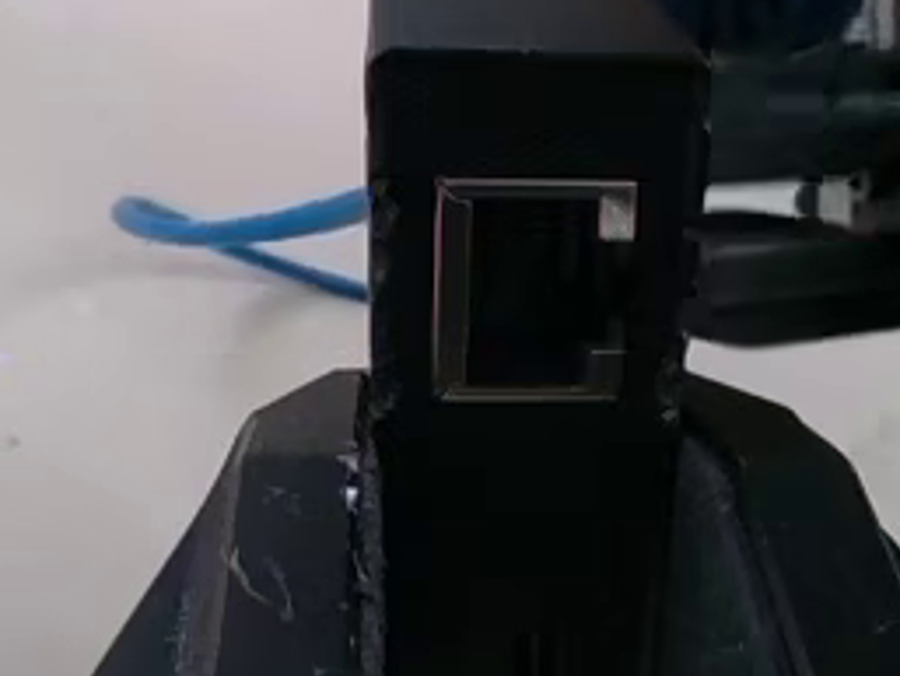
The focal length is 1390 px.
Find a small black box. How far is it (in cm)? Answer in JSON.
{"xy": [534, 85], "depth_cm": 8.3}
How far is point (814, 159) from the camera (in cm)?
17.2
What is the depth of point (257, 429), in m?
0.087
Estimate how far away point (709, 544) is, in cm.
8.1
